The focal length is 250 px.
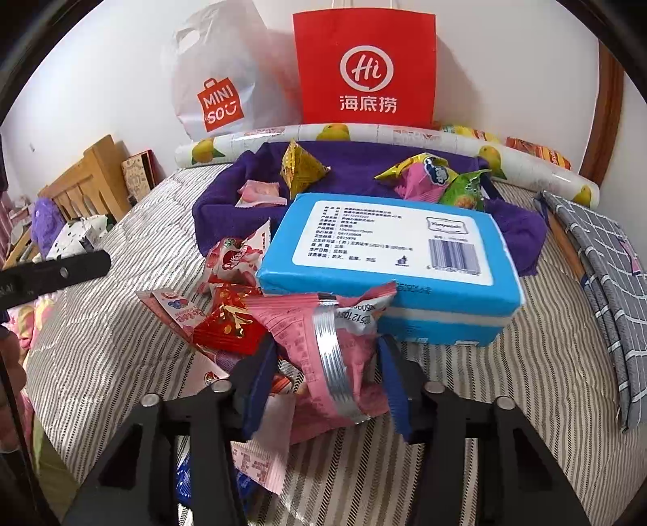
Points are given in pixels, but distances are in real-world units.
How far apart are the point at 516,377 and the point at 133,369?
0.960 ft

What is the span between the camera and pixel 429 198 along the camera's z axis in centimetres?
22.2

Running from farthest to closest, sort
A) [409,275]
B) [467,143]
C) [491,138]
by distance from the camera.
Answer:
[491,138]
[467,143]
[409,275]

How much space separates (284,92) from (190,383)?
0.463m

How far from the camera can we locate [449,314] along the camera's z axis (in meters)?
0.129

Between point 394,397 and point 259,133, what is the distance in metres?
0.419

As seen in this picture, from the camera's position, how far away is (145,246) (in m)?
0.259

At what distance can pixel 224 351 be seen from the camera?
0.435ft

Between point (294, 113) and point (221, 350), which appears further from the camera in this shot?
point (294, 113)

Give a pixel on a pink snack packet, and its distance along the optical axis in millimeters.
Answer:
(324, 356), 95 millimeters

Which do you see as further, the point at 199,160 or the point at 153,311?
the point at 199,160

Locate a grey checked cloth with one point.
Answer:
[599,259]

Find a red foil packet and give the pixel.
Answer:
(227,324)

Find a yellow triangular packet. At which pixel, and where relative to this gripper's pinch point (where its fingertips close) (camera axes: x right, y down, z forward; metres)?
(301,168), offset (-0.033, -0.161, 0.143)

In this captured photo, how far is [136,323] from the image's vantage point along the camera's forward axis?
0.176 m

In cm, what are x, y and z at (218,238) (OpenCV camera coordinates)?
(-11.0, -3.7, 22.9)

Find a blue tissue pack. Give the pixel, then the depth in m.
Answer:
(388,251), 0.135 m

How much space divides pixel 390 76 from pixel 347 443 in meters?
0.452

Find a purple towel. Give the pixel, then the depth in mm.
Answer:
(227, 198), 251 mm

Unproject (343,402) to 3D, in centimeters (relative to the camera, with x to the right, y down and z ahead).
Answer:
(0.6, 5.3, 9.4)

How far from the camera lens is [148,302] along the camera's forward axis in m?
0.142

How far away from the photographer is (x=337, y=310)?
104mm

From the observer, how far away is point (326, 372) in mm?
94
